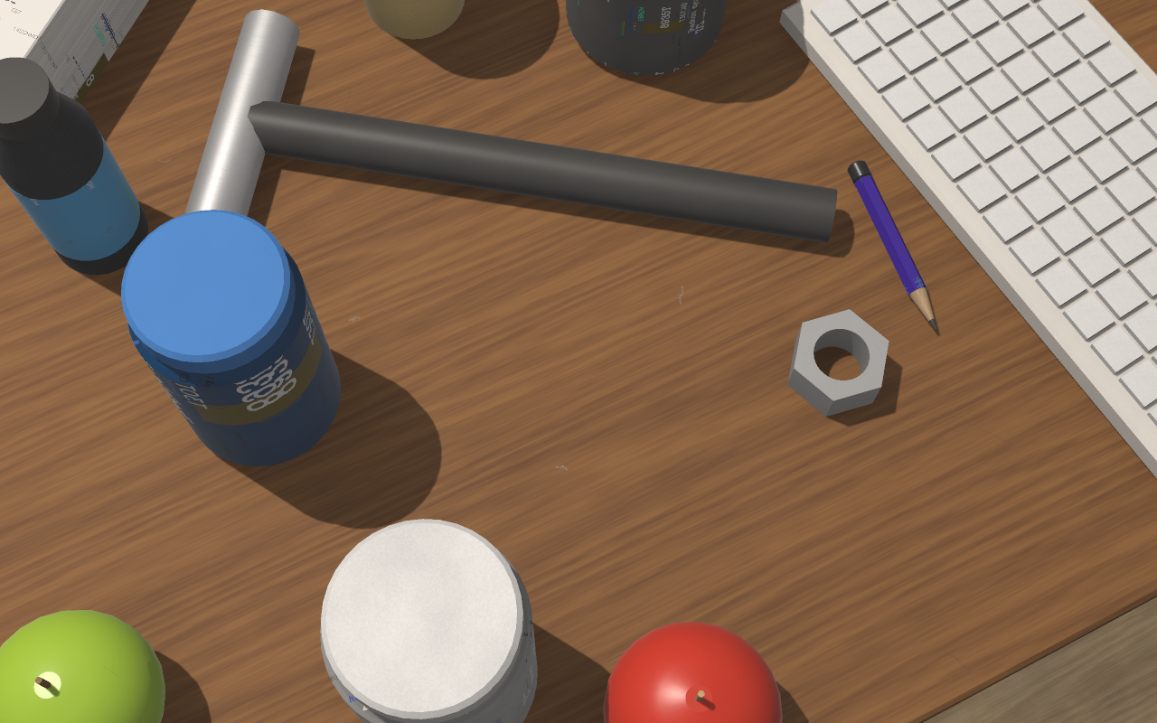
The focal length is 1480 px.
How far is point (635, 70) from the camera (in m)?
0.713
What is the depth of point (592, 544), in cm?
63.5
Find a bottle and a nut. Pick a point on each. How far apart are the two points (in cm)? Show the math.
Bottle: at (65, 173), depth ≈ 60.2 cm
Nut: at (850, 340), depth ≈ 65.9 cm
Gap in the image plane ≈ 33.6 cm
Depth gap = 65.9 − 60.2 = 5.7 cm
Distance = √(gap in the image plane² + depth gap²) = √(33.6² + 5.7²) = 34.1 cm
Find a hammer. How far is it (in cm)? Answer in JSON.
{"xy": [467, 155], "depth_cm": 67.7}
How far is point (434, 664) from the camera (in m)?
0.500
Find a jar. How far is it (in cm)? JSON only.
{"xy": [429, 628], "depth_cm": 50.4}
